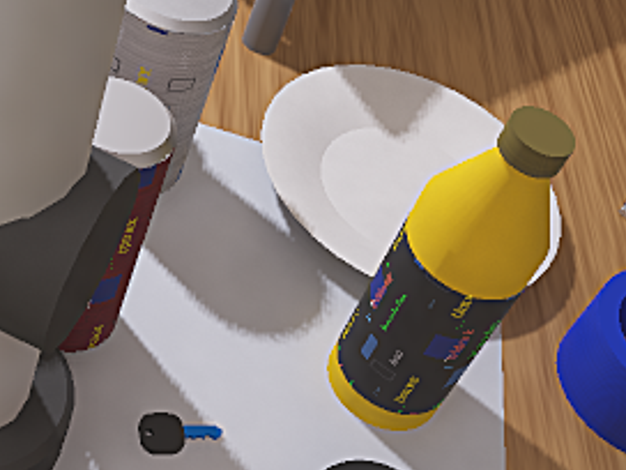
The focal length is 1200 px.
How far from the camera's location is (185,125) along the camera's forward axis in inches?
24.81

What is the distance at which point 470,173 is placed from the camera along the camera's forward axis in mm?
525

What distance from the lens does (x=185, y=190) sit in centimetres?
67.9

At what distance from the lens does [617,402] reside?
640 millimetres

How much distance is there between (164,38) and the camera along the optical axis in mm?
579

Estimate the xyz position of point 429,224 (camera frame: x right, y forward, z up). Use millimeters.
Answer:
(51, 531, 4)

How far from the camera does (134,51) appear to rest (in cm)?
58.7

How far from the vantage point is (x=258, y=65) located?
77.7 cm

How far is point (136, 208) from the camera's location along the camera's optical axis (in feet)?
1.675

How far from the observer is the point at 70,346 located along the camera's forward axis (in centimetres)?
56.9
